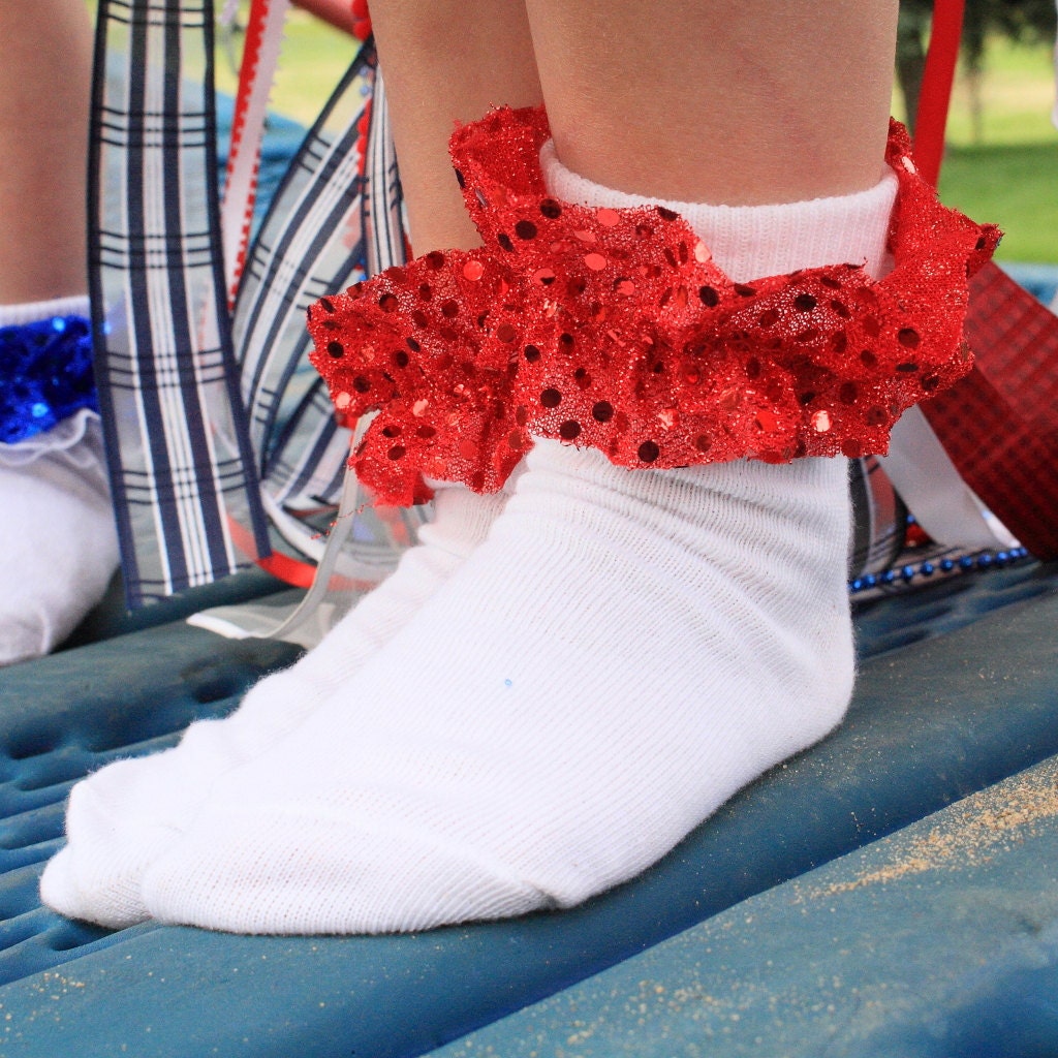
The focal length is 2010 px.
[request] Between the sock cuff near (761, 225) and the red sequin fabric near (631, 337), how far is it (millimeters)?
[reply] 32mm
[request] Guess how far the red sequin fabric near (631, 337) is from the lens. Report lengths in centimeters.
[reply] 35.1cm
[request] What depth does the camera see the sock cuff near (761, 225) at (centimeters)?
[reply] 35.8cm
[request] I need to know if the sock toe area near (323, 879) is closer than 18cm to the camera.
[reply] no
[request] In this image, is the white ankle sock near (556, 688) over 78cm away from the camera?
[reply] no
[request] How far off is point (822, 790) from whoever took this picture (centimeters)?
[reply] 36.7cm
